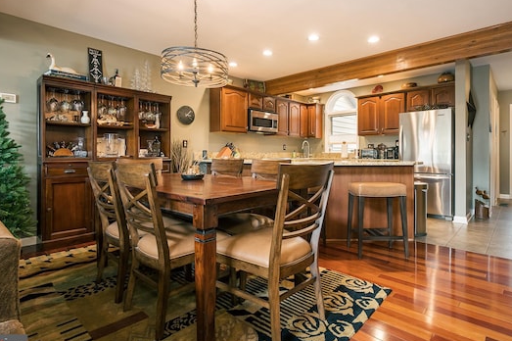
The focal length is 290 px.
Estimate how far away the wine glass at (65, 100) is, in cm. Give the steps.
Opposite edges: (63, 89), (65, 112)
Physical size ~ 27.1 cm
Size in the image = sqrt((65 - 63)**2 + (112 - 89)**2) = 23 px
Distance = focal length * physical size / size in the image = 290 * 27.1 / 23 = 341.7 cm
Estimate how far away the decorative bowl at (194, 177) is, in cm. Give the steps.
Opposite edges: (181, 177), (203, 177)
Physical size ~ 19.1 cm
Size in the image = 203 - 181 = 22 px
Distance = focal length * physical size / size in the image = 290 * 19.1 / 22 = 251.8 cm
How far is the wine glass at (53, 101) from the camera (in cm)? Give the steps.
Opposite edges: (51, 87), (53, 112)
Physical size ~ 28.5 cm
Size in the image = sqrt((53 - 51)**2 + (112 - 87)**2) = 25 px
Distance = focal length * physical size / size in the image = 290 * 28.5 / 25 = 330.6 cm
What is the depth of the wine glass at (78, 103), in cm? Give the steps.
Opposite edges: (78, 90), (78, 114)
Physical size ~ 28.7 cm
Size in the image = 114 - 90 = 24 px
Distance = focal length * physical size / size in the image = 290 * 28.7 / 24 = 346.8 cm
